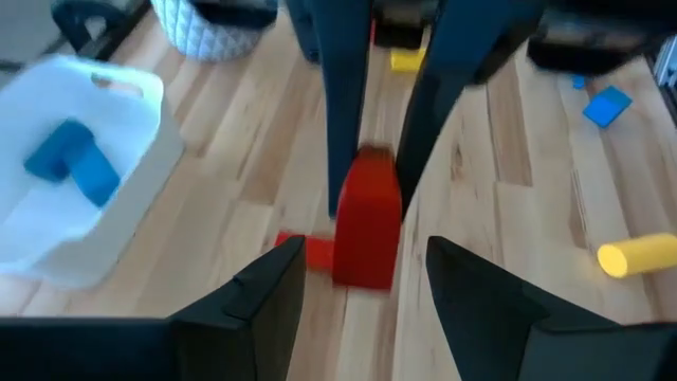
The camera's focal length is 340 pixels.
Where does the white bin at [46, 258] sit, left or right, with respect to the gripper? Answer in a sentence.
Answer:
To bring the tool in line with the white bin at [46, 258], nudge it left.
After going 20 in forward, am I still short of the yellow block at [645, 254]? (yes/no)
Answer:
no
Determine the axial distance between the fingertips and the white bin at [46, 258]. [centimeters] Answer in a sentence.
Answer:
For the fingertips to be even with the white bin at [46, 258], the arm must advance 11.1 cm.
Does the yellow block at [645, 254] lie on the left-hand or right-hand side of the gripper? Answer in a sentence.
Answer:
Relative to my fingers, the yellow block at [645, 254] is on my right.
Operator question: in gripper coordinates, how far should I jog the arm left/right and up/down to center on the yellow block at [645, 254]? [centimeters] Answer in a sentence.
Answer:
To center the yellow block at [645, 254] on the tool axis, the gripper moves 25.5 cm to the right and 9.5 cm down.
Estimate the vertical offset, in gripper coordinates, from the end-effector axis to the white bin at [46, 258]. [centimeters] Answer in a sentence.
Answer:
The gripper's vertical error to the white bin at [46, 258], expressed in its own frame, is 6.9 cm down.
